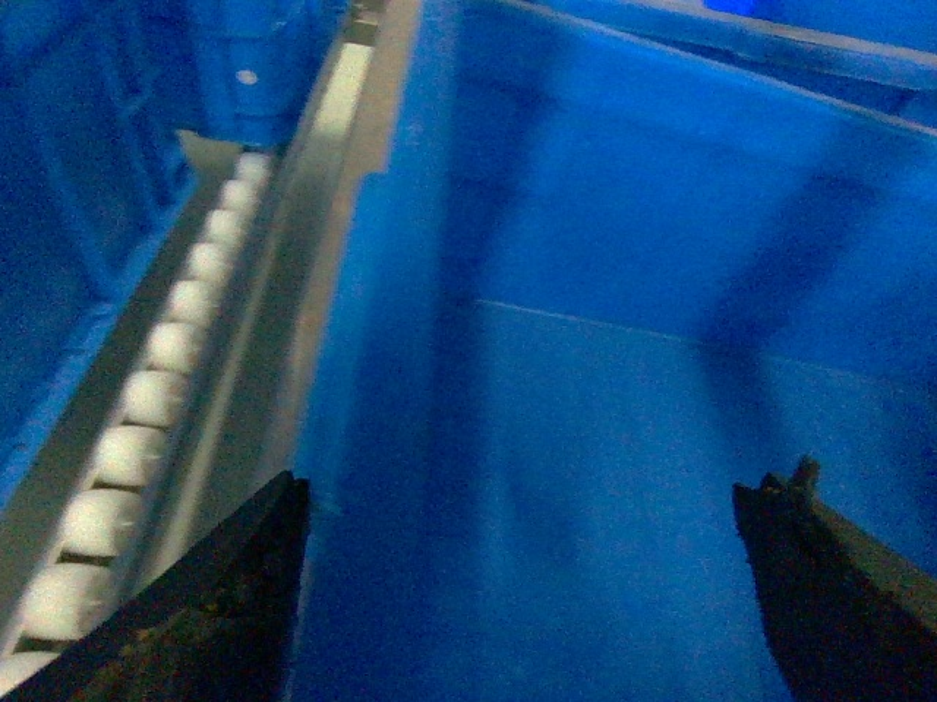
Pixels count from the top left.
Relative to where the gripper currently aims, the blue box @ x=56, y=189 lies 0.206 meters to the left and 0.001 meters up.
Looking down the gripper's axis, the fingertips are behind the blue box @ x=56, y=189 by 0.204 meters.
